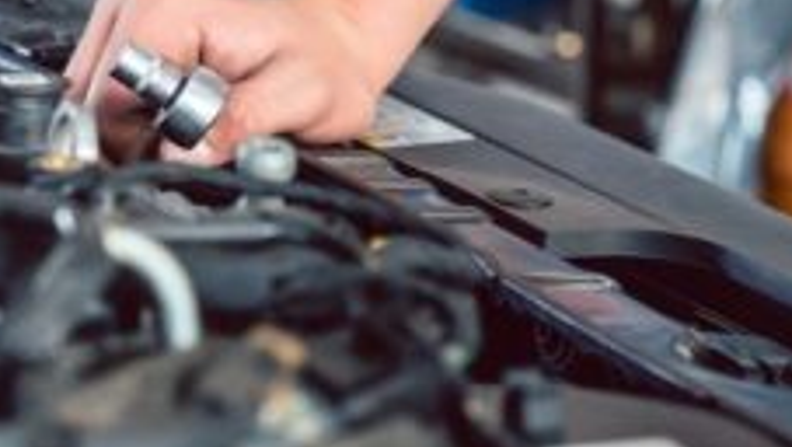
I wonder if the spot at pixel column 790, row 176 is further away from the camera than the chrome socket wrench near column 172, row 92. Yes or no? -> yes
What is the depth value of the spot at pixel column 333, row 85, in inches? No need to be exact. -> 58
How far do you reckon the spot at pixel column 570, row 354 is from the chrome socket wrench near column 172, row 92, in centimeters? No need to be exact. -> 19
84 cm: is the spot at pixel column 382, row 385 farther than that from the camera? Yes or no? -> yes
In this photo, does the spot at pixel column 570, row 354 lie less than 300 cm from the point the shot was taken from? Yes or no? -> yes
